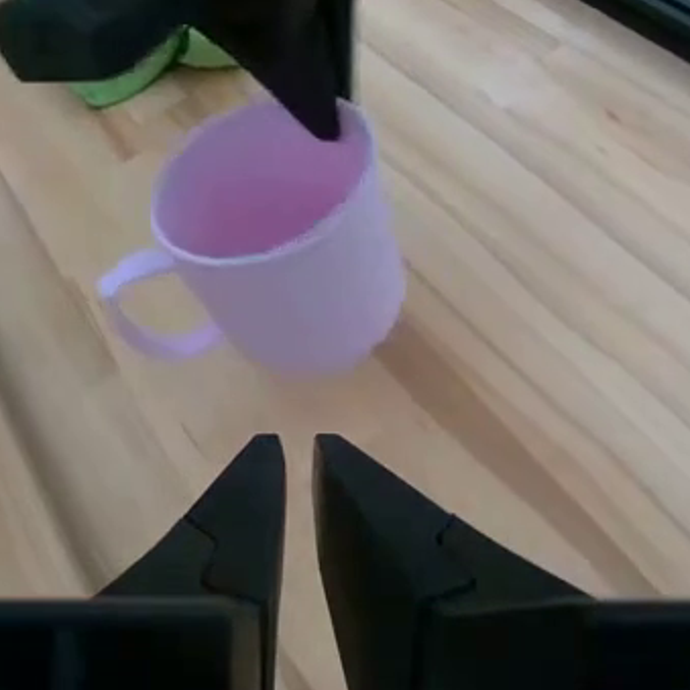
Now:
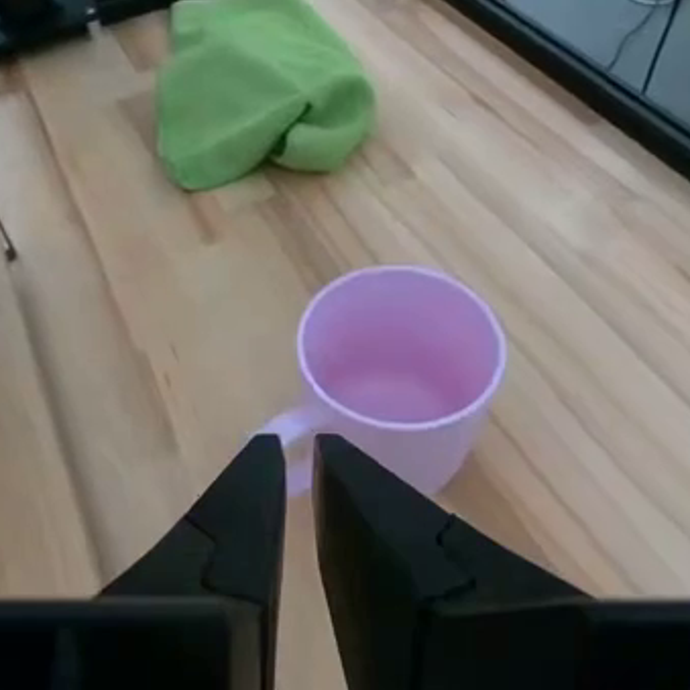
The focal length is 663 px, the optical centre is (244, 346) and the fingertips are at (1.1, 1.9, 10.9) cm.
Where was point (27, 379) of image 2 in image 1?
out of view
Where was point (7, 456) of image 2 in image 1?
out of view
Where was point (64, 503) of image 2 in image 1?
[5, 448]
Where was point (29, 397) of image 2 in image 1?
out of view
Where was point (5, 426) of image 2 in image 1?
out of view
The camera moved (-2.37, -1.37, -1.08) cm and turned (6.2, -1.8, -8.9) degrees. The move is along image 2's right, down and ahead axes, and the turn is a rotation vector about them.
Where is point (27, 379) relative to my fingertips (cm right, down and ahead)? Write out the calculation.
In image 1: out of view, so can't triangulate
Estimated depth ≈ 34.5 cm
Right of the camera = (x − centre x) × depth / focal length = (27 − 244) × 34.5 / 663 = -11.3 cm
Down from the camera = (y − centre y) × depth / focal length = (379 − 346) × 34.5 / 663 = 1.7 cm
From the fingertips = (right, down, depth) − fingertips = (-11.3, 1.7, 34.5) − (1.1, 1.9, 10.9) = (-12.4, -0.2, 23.6) cm
Between the fingers? no
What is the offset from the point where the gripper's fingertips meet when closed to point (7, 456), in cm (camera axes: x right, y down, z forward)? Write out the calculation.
In image 1: out of view, so can't triangulate
Estimated depth ≈ 31.8 cm
Right of the camera = (x − centre x) × depth / focal length = (7 − 244) × 31.8 / 663 = -11.4 cm
Down from the camera = (y − centre y) × depth / focal length = (456 − 346) × 31.8 / 663 = 5.3 cm
From the fingertips = (right, down, depth) − fingertips = (-11.4, 5.3, 31.8) − (1.1, 1.9, 10.9) = (-12.5, 3.4, 20.9) cm
Between the fingers? no
